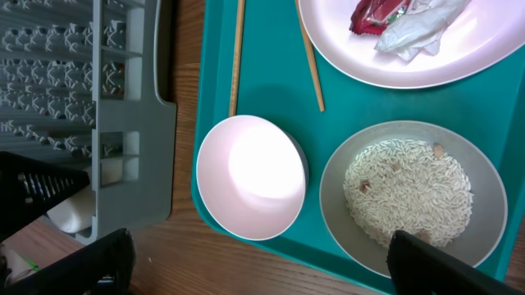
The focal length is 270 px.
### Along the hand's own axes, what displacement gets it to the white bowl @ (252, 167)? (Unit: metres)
0.010 to the left, then 0.071 down, then 0.184 forward

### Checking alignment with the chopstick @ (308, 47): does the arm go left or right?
right

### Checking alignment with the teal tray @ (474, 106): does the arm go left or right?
right

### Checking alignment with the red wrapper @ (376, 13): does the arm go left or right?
right

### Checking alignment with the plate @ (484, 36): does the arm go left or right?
right

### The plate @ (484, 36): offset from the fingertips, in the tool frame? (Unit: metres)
0.160 to the right, then 0.065 up, then 0.134 forward

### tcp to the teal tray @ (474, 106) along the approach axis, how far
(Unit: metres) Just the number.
0.130

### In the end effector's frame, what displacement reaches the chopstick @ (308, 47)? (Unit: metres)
0.046 to the right, then 0.051 up, then 0.203 forward

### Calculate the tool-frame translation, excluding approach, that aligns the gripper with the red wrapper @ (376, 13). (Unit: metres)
0.093 to the right, then 0.080 up

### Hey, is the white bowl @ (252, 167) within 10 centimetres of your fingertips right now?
no

